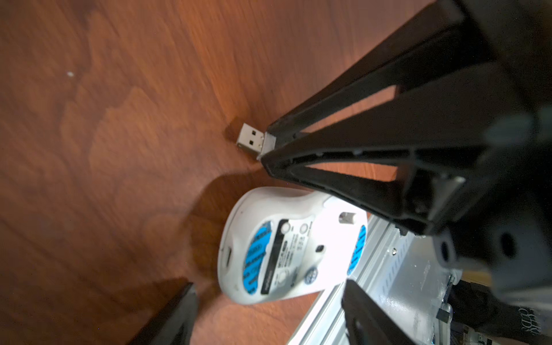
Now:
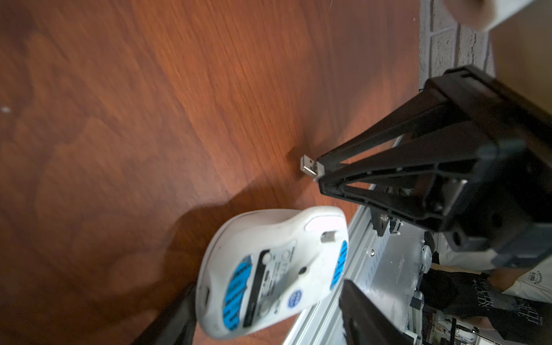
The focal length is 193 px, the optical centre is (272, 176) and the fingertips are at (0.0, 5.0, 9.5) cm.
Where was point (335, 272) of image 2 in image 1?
[353, 256]
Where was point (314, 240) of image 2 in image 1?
[332, 219]
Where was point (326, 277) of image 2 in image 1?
[343, 260]
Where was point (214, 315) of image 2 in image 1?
[234, 274]
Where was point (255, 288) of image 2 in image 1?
[273, 256]
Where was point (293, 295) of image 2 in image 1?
[309, 272]
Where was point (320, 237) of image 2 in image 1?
[338, 218]
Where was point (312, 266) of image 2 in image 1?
[329, 246]
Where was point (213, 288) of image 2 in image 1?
[235, 249]
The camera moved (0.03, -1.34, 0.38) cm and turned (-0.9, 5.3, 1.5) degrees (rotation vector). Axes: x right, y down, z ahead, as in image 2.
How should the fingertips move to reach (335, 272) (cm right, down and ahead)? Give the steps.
Same point in image 1: (353, 256)
Lens distortion: small
Without the rotation = (353, 256) rotated by (0.9, -5.3, -1.5) degrees = (334, 248)
Parallax in y = 248 − 272 = -24 px
Pixels from centre = 248 − 176 = 72 px
Depth = (focal length × move down − pixels from centre × move ahead) ÷ parallax = (193 × (-1.34) − 72 × 0.38) ÷ (-24) = (-258.62 − 27.36) ÷ (-24) = -285.98 ÷ (-24) = 11.9 cm
Right of the camera ≈ 3.9 cm
Down from the camera ≈ 5.5 cm
From the fingertips = (right, down, depth) − fingertips = (3.9, 5.5, 11.9) − (0.0, 5.0, 9.5) = (3.9, 0.5, 2.4) cm
Between the fingers? no
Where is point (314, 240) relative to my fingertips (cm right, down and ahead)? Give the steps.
Same point in image 1: (332, 219)
Lens distortion: small
Without the rotation = (332, 219) rotated by (0.9, -5.3, -1.5) degrees = (314, 214)
Parallax in y = 214 − 240 = -26 px
Pixels from centre = 214 − 176 = 38 px
Depth = (focal length × move down − pixels from centre × move ahead) ÷ parallax = (193 × (-1.34) − 38 × 0.38) ÷ (-26) = (-258.62 − 14.44) ÷ (-26) = -273.06 ÷ (-26) = 10.5 cm
Right of the camera ≈ 2.3 cm
Down from the camera ≈ 3.3 cm
From the fingertips = (right, down, depth) − fingertips = (2.3, 3.3, 10.5) − (0.0, 5.0, 9.5) = (2.3, -1.7, 1.0) cm
Between the fingers? no
